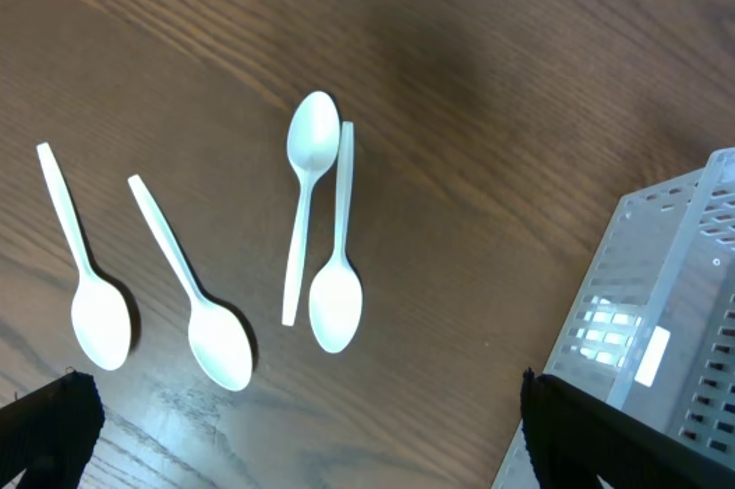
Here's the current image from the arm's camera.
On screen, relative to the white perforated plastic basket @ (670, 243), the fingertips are lower.
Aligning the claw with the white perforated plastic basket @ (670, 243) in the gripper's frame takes 9 inches to the right and 2 inches down.
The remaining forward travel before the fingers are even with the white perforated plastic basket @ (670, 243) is 7 inches.
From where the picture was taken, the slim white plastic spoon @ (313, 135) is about 13 inches away.
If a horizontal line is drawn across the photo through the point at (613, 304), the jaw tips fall below it.
